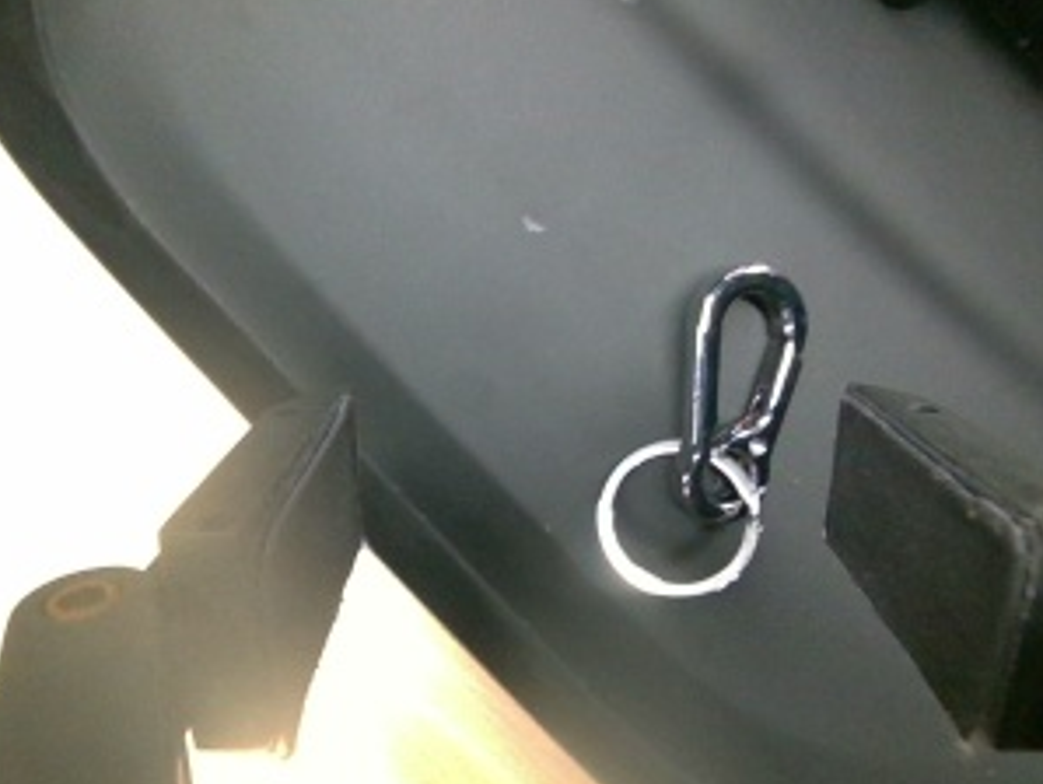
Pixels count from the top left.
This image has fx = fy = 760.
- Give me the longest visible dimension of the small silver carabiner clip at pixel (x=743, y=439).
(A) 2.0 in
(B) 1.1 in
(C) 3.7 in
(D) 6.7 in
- (A) 2.0 in
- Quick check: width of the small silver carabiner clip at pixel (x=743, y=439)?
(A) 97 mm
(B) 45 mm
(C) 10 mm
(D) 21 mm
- (D) 21 mm
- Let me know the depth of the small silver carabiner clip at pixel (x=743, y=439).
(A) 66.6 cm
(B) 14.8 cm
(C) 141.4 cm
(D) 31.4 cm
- (B) 14.8 cm
